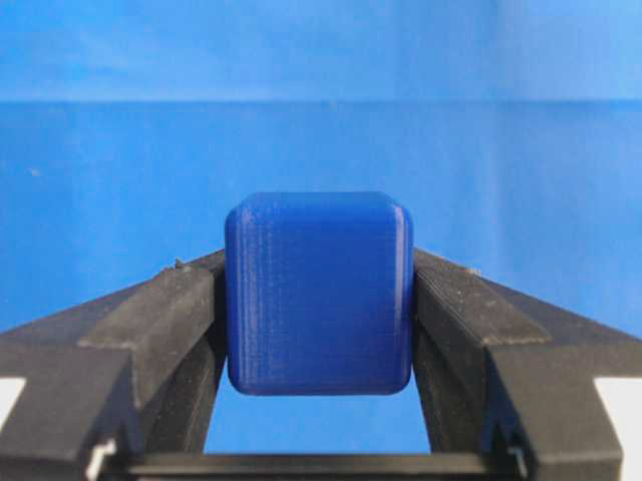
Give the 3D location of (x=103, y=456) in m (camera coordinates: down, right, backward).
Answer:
(0.030, -0.028, -0.086)

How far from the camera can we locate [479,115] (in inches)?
14.15

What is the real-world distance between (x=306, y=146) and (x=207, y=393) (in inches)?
9.48

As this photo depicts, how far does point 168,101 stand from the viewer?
35.7 centimetres

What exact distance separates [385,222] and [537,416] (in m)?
0.05

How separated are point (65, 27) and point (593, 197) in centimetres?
31.2

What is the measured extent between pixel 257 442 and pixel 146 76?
0.708 feet

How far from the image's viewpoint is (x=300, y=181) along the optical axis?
0.36 meters

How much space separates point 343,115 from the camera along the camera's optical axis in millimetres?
359

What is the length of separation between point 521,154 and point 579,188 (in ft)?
0.13

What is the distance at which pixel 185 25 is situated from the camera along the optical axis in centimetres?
35.4

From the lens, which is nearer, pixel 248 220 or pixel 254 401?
pixel 248 220

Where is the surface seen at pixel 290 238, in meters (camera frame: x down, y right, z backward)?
(0.001, -0.004, -0.128)

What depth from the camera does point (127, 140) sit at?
0.36m

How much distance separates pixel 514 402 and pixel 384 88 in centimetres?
29.2

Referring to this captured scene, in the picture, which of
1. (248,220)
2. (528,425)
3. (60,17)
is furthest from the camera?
(60,17)

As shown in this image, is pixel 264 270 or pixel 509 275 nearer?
pixel 264 270

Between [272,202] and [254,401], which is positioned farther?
[254,401]

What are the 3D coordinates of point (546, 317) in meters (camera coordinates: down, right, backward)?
(0.013, 0.038, -0.103)

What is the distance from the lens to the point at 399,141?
1.181 ft

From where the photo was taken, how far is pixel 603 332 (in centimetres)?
9.5

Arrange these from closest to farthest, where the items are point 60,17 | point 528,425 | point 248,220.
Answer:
point 528,425 < point 248,220 < point 60,17

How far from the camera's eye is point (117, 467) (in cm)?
8.9
